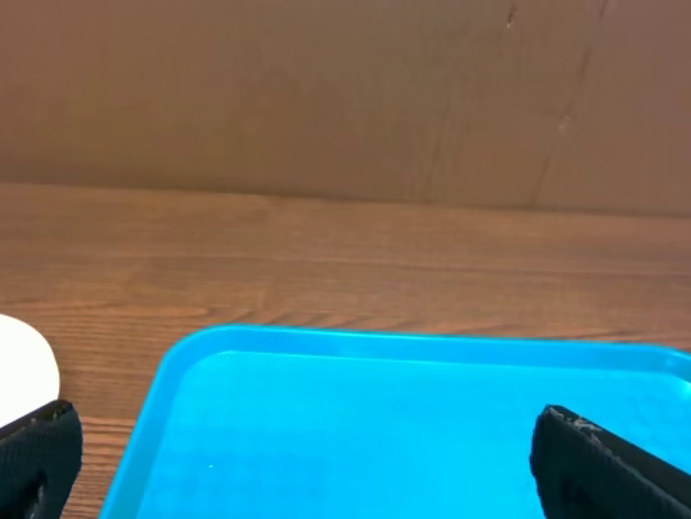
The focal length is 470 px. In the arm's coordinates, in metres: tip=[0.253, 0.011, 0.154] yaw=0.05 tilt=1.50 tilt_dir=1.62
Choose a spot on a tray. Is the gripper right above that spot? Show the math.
Tray: pixel (307, 423)
Going straight down, the gripper lands: below the picture
Error right in the picture ~ 0.011 m
Error up in the picture ~ 0.140 m
Picture right, in the arm's axes = (cos(yaw), sin(yaw)) = (cos(0.05), sin(0.05)) = (0.999, 0.050)
Picture up, in the arm's axes = (-sin(yaw), cos(yaw)) = (-0.050, 0.999)
Move = error right * picture right + error up * picture up = 0.011 * (0.999, 0.050) + 0.140 * (-0.050, 0.999) = (0.004, 0.140) m
Goal = tip + move = (0.253, 0.011) + (0.004, 0.140) = (0.257, 0.151) m
Distance to move = sqrt(0.004**2 + 0.140**2) = 0.140 m
Lined up (within 0.02 m)? 0.140 >= 0.02, so no
